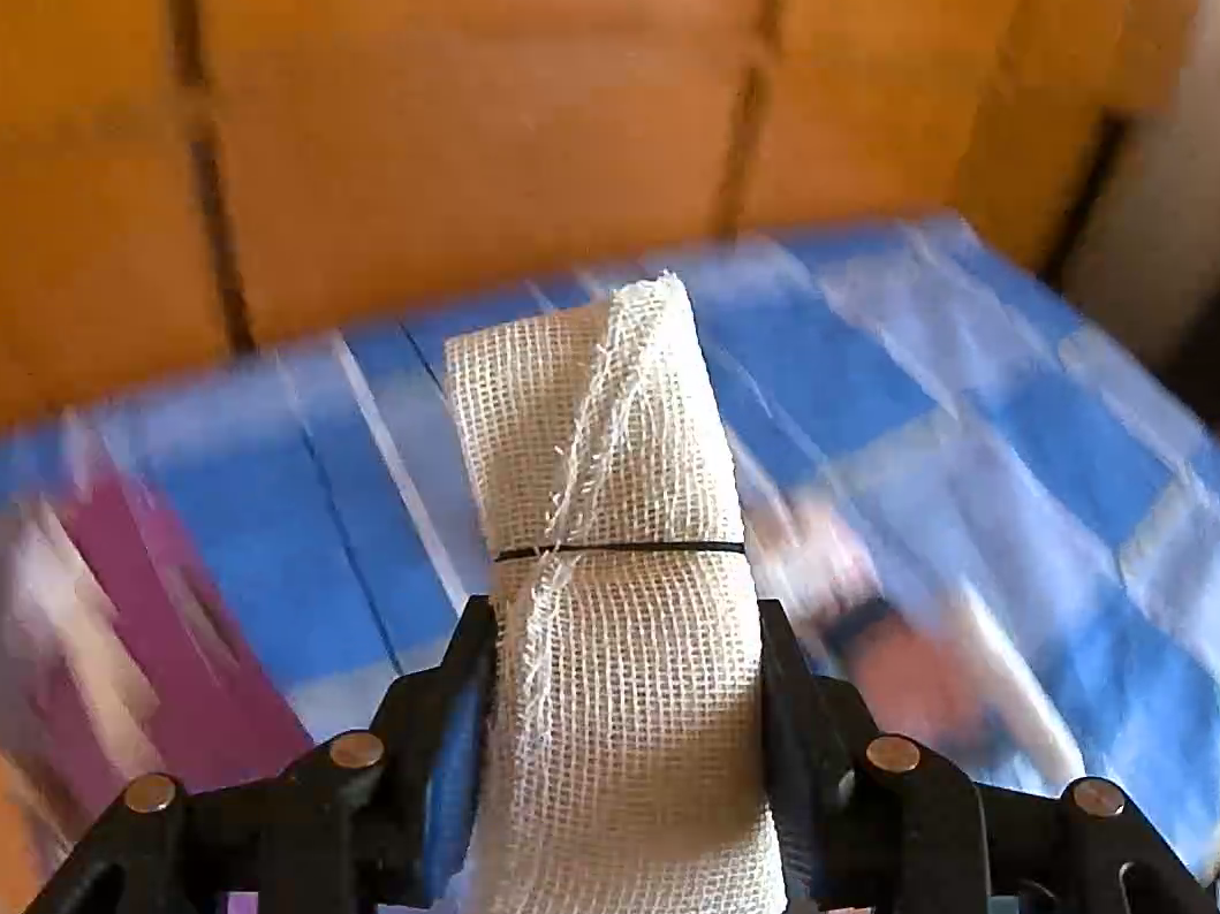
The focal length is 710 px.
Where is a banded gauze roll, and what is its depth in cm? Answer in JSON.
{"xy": [623, 828], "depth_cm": 9.2}
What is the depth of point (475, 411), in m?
0.133
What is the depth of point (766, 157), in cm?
55.5
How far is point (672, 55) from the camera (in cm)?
43.9
